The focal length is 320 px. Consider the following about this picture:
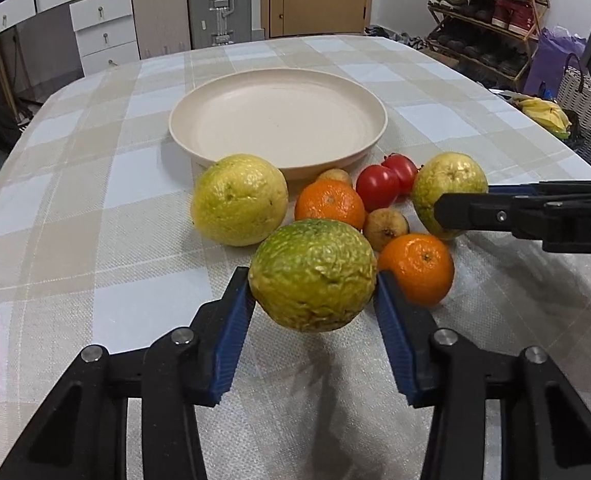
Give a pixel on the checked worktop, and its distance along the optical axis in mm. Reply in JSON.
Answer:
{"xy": [66, 201], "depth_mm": 208}

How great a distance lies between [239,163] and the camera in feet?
0.517

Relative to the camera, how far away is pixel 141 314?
0.154 metres

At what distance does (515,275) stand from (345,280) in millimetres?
146

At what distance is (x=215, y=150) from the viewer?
9.68 inches

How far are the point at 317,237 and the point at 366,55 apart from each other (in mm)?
466

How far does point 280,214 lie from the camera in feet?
0.548

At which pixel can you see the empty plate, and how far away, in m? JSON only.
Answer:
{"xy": [279, 119], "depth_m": 0.281}

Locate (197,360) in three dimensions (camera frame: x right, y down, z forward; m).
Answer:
(-0.026, 0.032, 0.075)

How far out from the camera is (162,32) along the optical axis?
4.097 feet

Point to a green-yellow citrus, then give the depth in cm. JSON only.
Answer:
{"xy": [314, 275], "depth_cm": 9.8}

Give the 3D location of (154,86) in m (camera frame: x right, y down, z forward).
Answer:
(-0.192, -0.196, 0.352)

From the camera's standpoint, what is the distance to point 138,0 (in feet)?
3.477

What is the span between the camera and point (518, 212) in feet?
0.407

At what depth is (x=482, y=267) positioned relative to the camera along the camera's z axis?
6.92 inches

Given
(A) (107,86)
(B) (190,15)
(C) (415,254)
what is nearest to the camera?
(C) (415,254)

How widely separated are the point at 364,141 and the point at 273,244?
0.181 metres

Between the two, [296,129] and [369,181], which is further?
[296,129]

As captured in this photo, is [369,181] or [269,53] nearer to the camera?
[369,181]

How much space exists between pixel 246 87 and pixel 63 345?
0.299 metres
